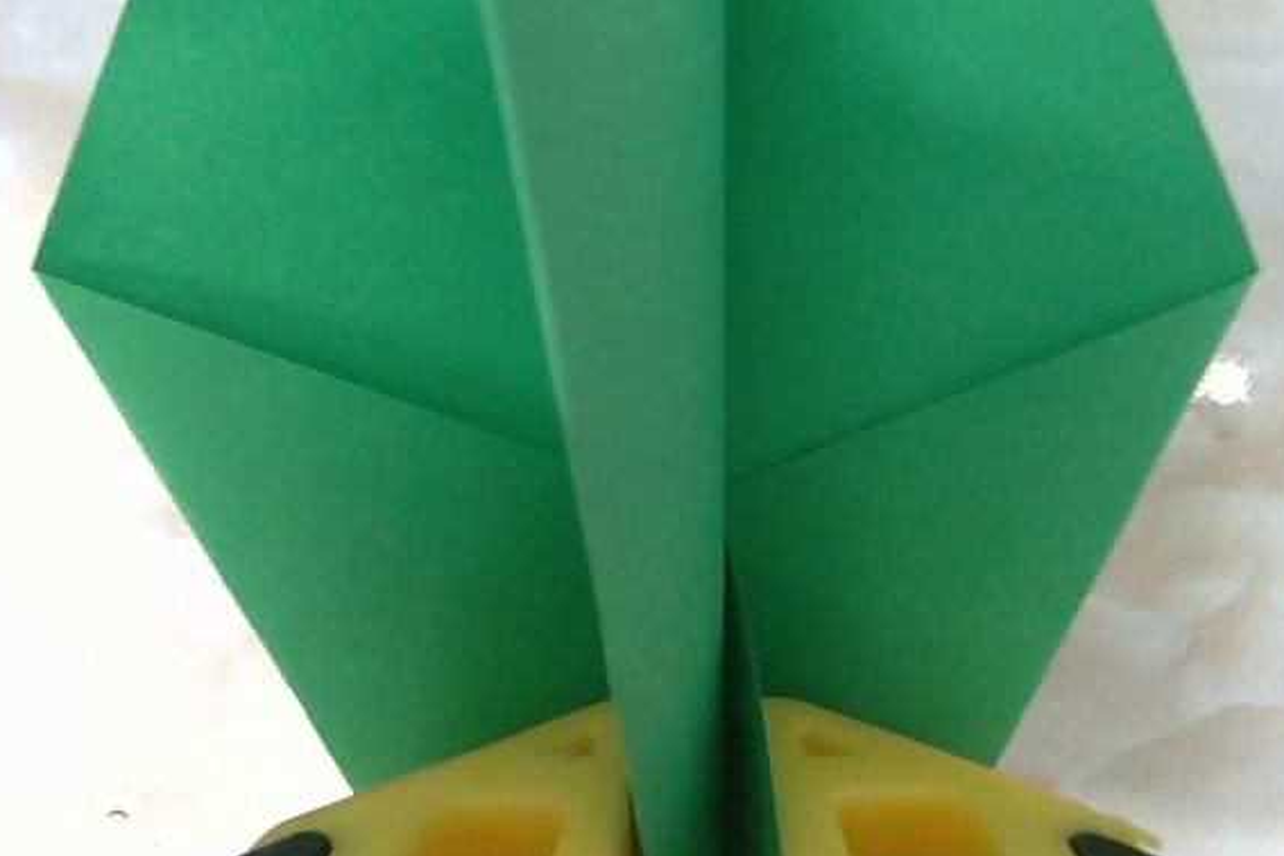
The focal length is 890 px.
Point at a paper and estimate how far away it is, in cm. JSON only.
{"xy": [467, 415], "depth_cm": 8.3}
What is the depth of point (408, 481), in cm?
8.5
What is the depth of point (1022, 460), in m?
0.086
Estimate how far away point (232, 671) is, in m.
0.104
